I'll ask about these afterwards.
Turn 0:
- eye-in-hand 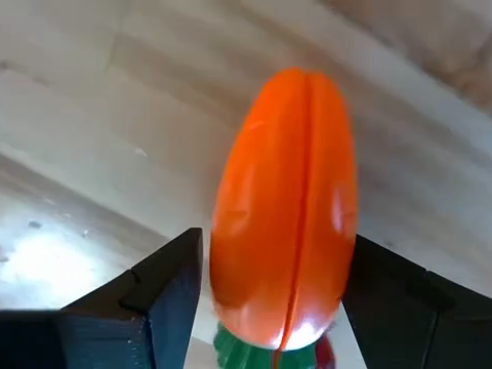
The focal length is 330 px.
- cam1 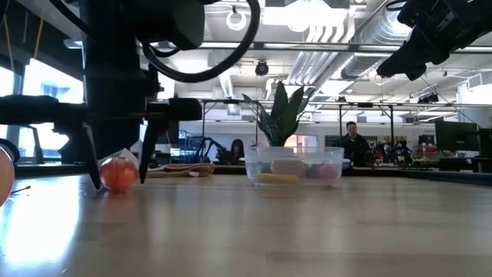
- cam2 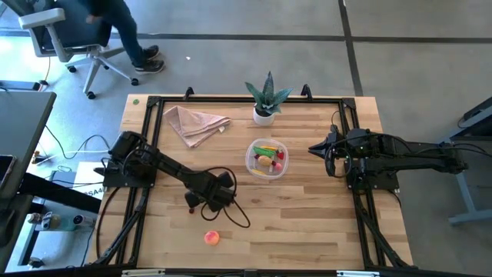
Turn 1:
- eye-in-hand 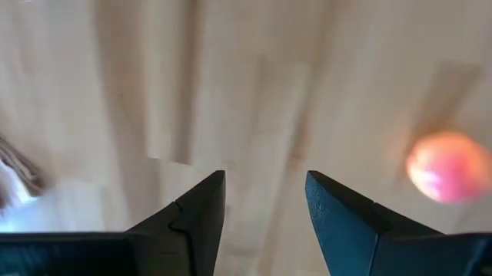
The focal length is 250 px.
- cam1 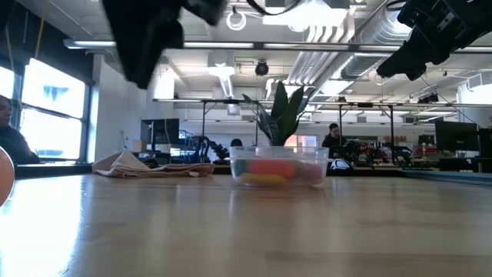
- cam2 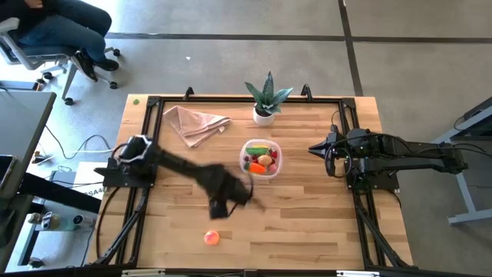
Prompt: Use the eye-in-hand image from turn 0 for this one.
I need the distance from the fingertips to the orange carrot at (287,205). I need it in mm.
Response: About 38 mm.

